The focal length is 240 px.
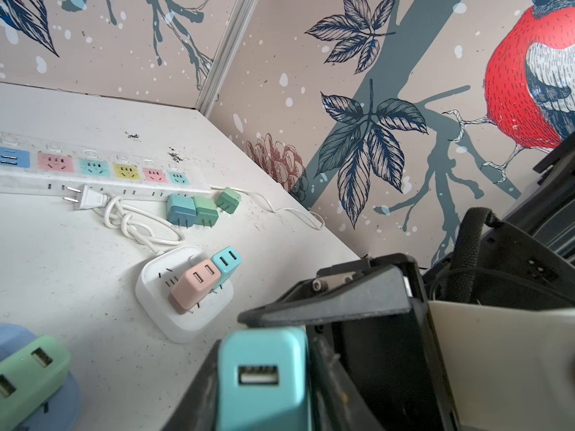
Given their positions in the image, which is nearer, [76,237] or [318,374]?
[318,374]

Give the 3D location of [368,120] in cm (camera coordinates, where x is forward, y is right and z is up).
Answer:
(65.6, 21.0, 23.5)

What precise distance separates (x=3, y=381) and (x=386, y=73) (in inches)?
29.54

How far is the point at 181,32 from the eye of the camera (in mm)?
621

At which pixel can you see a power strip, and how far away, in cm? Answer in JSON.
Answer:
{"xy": [84, 167], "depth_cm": 31.2}

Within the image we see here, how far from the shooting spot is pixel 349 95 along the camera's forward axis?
0.656 meters

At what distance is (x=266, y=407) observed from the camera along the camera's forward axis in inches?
2.76

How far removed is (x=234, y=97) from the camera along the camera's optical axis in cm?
79.8

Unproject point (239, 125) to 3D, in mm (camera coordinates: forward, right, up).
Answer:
(818, -168, 289)

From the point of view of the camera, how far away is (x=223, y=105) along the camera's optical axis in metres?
0.823

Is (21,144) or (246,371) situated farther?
(21,144)

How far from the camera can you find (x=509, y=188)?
1.959 feet

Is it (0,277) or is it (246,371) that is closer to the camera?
(246,371)

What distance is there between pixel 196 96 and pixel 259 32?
280 millimetres

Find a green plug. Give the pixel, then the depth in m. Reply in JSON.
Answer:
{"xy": [18, 380], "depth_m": 0.127}

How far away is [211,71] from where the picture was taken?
2.560 ft

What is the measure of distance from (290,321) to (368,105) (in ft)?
2.181

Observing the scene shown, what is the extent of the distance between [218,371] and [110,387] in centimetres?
21.6

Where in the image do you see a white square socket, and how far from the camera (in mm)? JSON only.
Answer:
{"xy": [182, 321], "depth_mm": 254}

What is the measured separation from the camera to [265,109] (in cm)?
76.4
